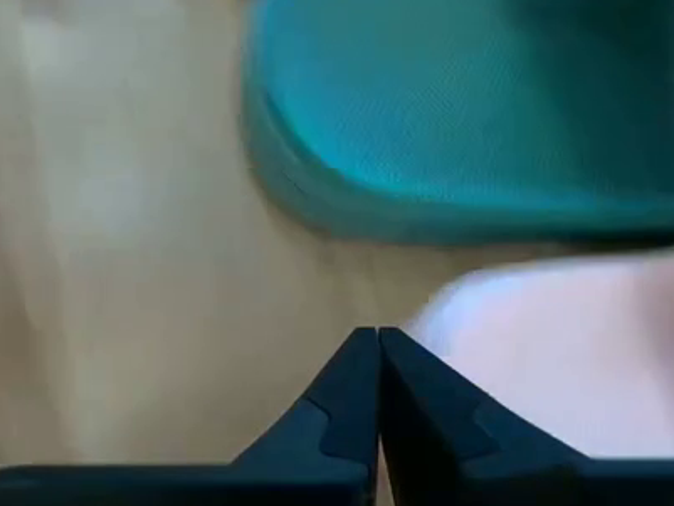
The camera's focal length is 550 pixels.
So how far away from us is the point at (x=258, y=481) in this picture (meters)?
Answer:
0.034 m
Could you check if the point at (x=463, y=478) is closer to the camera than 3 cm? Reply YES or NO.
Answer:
NO
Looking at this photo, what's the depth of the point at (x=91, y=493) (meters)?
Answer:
0.034 m
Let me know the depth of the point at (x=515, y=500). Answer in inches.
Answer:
1.8 in
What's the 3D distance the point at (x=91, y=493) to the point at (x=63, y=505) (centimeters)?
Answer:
0.2 cm
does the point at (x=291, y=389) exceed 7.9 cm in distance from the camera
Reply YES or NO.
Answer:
YES
